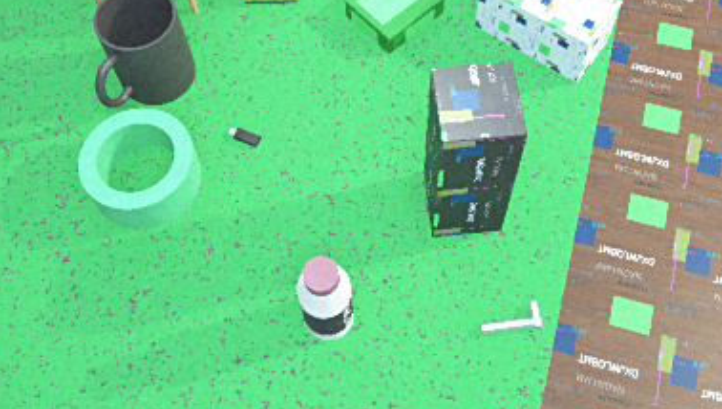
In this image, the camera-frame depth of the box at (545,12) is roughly 0.88 meters.
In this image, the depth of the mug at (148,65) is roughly 0.87 meters.
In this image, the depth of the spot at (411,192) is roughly 0.88 meters.
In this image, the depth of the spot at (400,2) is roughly 0.94 meters.
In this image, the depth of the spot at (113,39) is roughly 0.91 meters.
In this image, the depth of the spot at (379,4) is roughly 0.94 meters.
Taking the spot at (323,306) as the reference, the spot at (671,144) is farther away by 1.14 meters.
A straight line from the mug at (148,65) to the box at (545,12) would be 0.40 meters long.
